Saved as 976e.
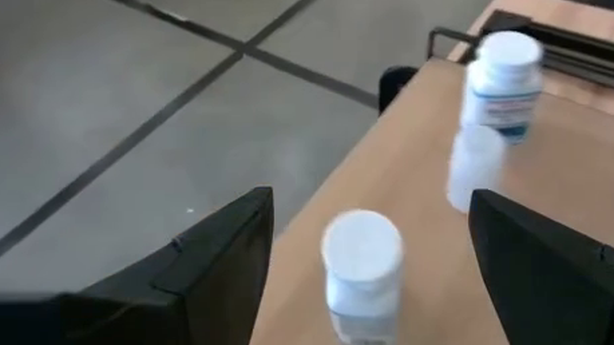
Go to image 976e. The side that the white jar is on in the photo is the right.
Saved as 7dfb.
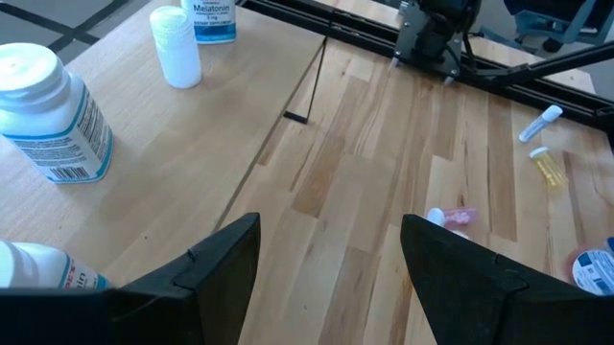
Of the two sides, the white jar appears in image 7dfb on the left.
